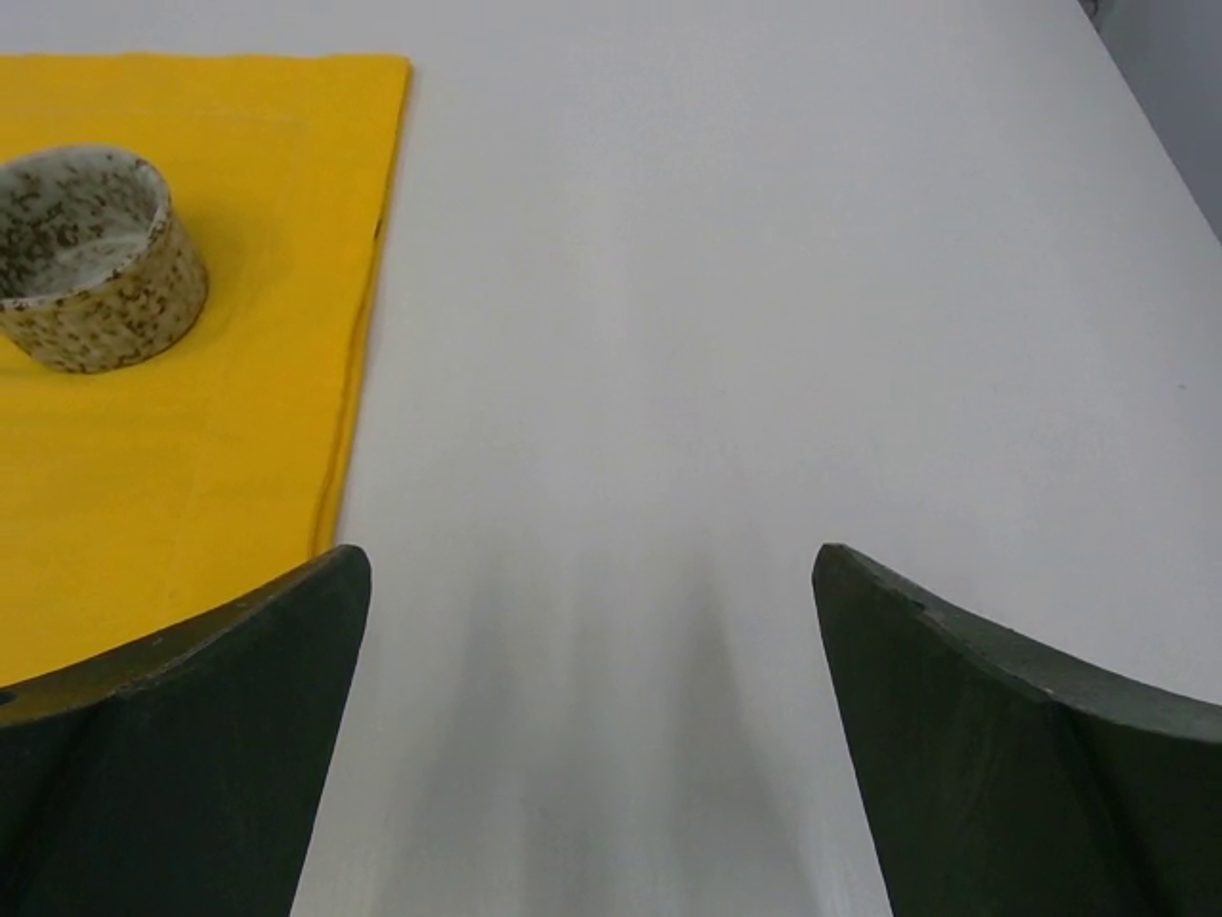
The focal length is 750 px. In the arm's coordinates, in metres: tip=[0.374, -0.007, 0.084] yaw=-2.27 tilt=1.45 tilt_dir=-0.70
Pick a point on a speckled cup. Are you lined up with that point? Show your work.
Speckled cup: pixel (104, 277)
Going straight down, the gripper lands at: (593, 670)
Gap right in the image ≈ -0.147 m
Gap up in the image ≈ 0.103 m
Image right, in the arm's axes = (cos(yaw), sin(yaw)) = (cos(-2.27), sin(-2.27)) = (-0.644, -0.765)
Image up, in the arm's axes = (-sin(yaw), cos(yaw)) = (0.765, -0.644)
Move = gap right * image right + gap up * image up = -0.147 * (-0.644, -0.765) + 0.103 * (0.765, -0.644) = (0.173, 0.046) m
Target = tip + move = (0.374, -0.007) + (0.173, 0.046) = (0.547, 0.039) m
Distance to move = sqrt(0.173^2 + 0.046^2) = 0.179 m
Lined up (within 0.02 m)? 0.179 >= 0.02, so no
